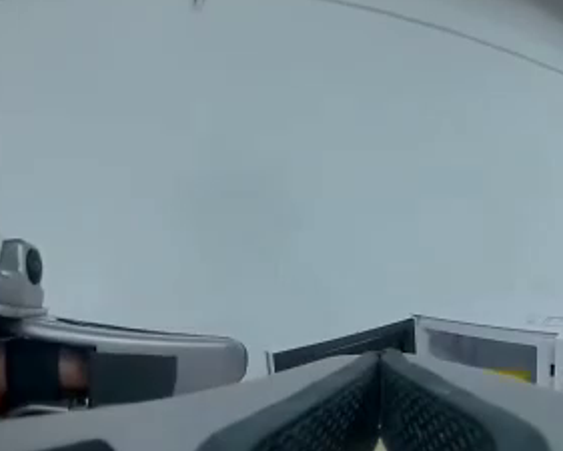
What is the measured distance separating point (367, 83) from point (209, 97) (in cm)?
53.5

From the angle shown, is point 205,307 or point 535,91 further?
point 535,91

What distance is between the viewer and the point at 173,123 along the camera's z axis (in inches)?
35.76

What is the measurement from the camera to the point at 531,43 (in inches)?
42.50

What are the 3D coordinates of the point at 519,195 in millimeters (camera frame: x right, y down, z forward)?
(1006, -118, 1017)

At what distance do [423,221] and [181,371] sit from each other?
99.8 cm

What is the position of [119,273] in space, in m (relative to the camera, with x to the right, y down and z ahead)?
(-0.465, 0.137, 0.879)

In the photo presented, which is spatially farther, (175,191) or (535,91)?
(535,91)

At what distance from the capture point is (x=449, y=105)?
1.00 meters

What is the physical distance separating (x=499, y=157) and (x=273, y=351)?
114.9 centimetres

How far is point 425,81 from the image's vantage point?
1.00 metres

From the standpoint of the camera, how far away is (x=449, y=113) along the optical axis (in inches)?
39.35

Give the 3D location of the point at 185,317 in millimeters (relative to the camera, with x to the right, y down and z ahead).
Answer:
(-279, 259, 889)

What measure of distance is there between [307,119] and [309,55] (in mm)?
242

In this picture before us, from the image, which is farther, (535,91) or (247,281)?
(535,91)

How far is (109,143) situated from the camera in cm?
88.9

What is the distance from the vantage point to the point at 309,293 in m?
0.92

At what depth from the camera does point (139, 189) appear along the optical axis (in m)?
0.89

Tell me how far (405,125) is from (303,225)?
0.52 meters

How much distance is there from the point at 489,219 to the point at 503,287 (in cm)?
29.7

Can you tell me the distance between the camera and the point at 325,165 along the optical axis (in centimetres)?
94.4
